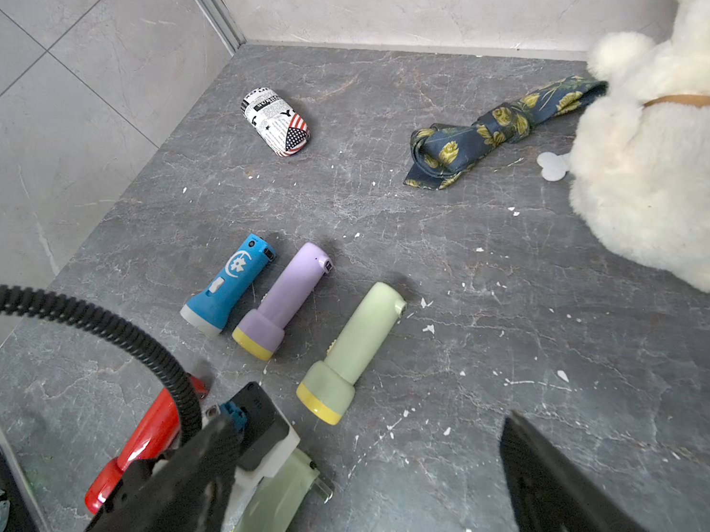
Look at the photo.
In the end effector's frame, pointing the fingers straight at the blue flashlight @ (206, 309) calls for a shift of 184 mm left and 127 mm down.
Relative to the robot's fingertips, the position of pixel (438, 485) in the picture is lower.
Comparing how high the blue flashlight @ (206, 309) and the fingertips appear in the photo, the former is higher.
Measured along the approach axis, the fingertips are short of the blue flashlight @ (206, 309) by 220 mm.
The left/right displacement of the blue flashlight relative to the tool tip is 184 mm left.
